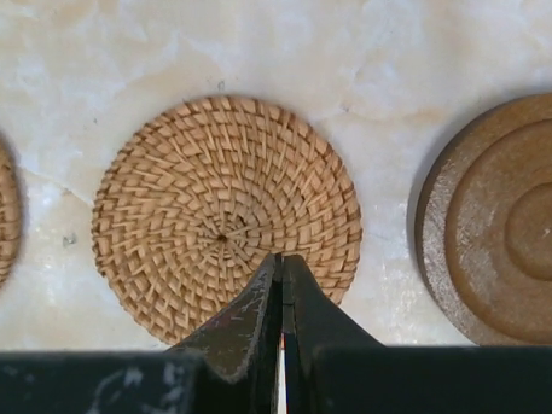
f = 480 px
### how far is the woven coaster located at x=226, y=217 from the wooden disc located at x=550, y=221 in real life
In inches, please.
5.1 inches

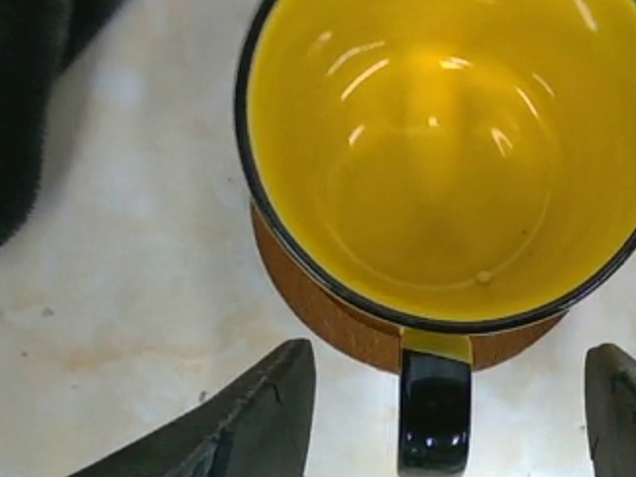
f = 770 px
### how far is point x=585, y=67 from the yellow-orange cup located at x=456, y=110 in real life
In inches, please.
2.3 inches

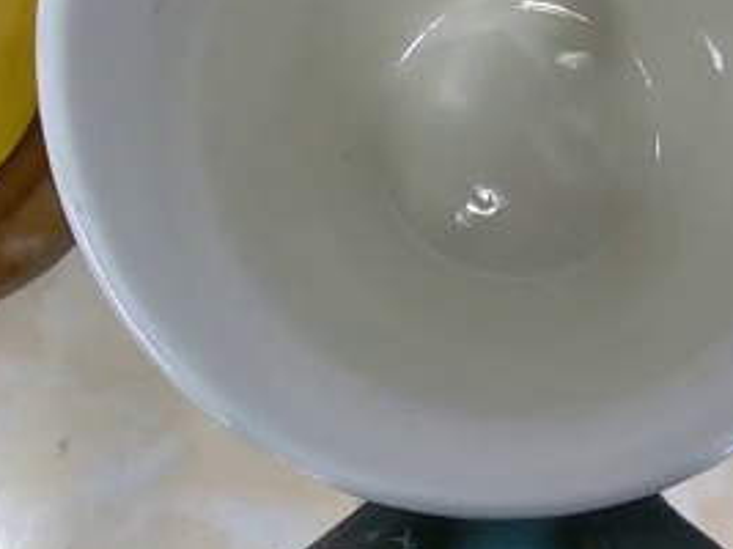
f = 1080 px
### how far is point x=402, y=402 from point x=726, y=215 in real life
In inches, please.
1.7 inches

